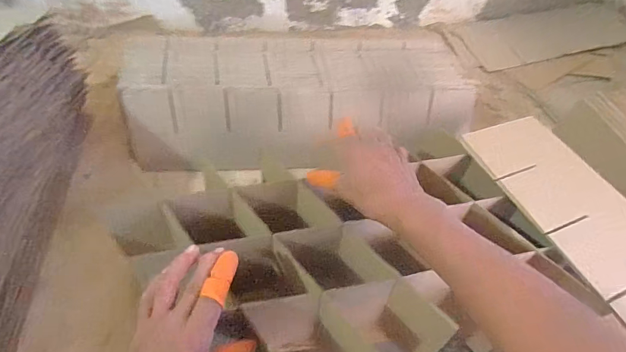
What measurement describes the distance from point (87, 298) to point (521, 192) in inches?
25.48

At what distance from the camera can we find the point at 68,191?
0.590 meters

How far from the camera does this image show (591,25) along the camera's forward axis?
944mm

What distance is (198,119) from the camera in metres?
0.596

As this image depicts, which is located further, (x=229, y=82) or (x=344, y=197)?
(x=229, y=82)

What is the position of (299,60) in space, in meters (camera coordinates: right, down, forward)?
(-0.023, -0.194, 0.629)

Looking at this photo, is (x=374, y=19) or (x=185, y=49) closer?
(x=185, y=49)

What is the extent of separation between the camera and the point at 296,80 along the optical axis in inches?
23.67

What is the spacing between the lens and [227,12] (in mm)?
868

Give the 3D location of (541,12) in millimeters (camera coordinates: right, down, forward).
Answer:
(584, -417, 956)

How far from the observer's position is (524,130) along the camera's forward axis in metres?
0.543

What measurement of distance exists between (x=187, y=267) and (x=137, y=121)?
0.329 m

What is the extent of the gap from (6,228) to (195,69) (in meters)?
0.331

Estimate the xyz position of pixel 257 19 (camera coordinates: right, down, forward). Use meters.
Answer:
(-0.131, -0.370, 0.886)

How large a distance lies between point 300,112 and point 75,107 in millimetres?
371

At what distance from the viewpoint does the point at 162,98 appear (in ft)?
1.879

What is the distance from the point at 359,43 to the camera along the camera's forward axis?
2.197 feet

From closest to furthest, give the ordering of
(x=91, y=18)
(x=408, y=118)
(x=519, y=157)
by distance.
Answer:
(x=519, y=157)
(x=408, y=118)
(x=91, y=18)

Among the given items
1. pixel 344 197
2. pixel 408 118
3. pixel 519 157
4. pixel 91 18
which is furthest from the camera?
pixel 91 18

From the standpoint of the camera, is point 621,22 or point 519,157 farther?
point 621,22

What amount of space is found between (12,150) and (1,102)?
2.34 inches

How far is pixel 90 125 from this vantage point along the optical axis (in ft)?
2.235

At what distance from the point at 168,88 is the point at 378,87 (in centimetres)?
32.9
